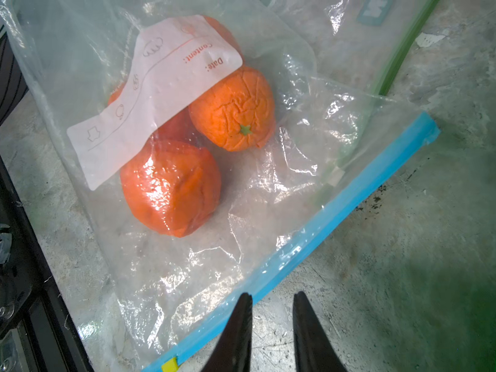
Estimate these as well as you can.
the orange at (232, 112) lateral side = left
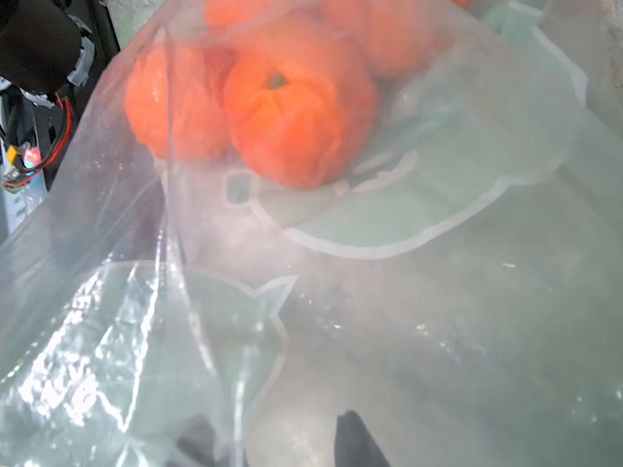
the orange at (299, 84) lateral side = right
